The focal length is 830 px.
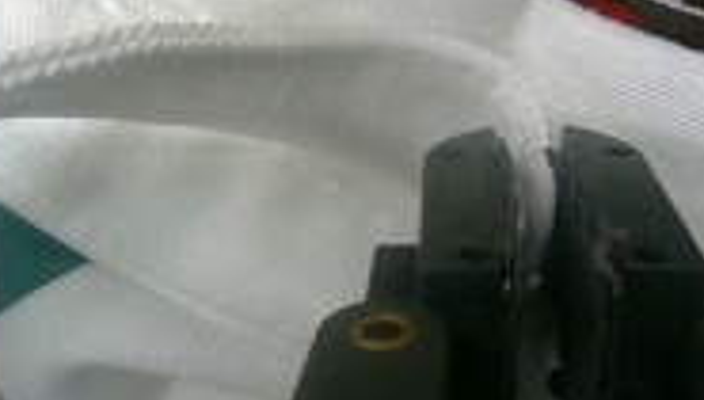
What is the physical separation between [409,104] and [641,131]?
2.7 centimetres

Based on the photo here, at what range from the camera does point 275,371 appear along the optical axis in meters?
0.098

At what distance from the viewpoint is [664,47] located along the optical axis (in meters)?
0.091

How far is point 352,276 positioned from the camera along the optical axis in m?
0.098

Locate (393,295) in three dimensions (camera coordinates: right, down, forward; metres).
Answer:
(0.004, 0.009, 0.079)

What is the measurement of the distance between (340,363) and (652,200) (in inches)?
1.37

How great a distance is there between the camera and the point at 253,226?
9.8 cm

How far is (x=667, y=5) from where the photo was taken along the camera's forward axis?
0.096 metres

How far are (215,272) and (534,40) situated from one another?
4.6 cm

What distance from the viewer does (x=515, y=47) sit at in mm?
95

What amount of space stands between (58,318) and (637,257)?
0.228 ft

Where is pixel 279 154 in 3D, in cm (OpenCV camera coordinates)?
(-0.8, -0.6, 10.0)

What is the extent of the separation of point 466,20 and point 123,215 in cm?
4.6

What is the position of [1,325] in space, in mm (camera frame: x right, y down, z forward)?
(-42, 15, 107)

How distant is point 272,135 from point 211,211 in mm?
12

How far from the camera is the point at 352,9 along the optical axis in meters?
0.095

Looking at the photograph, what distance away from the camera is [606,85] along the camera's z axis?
0.092m

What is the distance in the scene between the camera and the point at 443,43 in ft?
0.289

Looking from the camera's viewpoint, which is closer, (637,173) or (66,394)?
(637,173)
